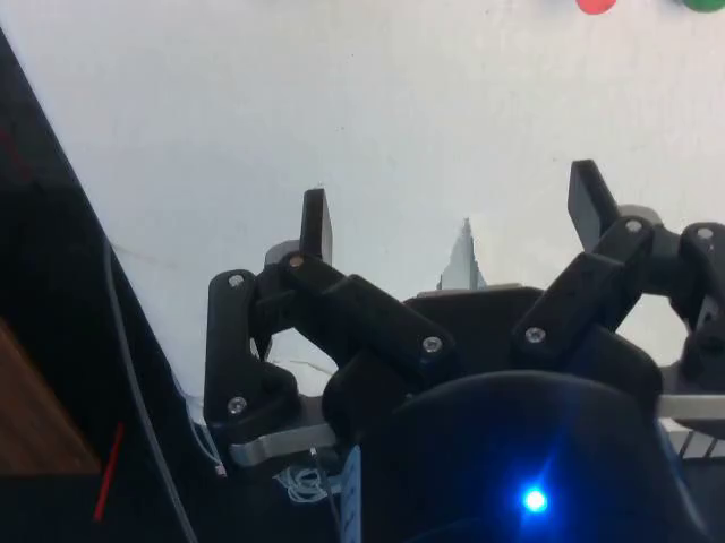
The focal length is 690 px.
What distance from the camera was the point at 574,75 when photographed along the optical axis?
577mm

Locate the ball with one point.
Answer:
(705, 6)

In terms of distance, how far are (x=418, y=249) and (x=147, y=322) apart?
34.2cm

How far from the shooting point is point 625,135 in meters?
0.62

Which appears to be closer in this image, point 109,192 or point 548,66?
point 548,66

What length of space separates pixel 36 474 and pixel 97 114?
1384 mm

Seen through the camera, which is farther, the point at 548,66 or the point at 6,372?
the point at 6,372

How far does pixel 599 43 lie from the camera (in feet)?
1.82

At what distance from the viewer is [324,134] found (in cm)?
62.3

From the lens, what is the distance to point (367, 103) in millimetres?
600

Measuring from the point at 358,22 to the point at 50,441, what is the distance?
4.595ft

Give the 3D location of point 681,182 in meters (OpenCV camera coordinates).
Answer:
(0.299, -0.095, 0.655)

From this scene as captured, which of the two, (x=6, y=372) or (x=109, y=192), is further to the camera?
(x=6, y=372)

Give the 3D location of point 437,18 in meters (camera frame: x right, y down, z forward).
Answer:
(0.057, -0.208, 0.544)

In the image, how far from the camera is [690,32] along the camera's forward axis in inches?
21.58

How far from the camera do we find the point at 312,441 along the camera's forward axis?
0.15 metres

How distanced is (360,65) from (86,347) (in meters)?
1.60

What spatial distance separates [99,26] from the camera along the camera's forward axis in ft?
1.82
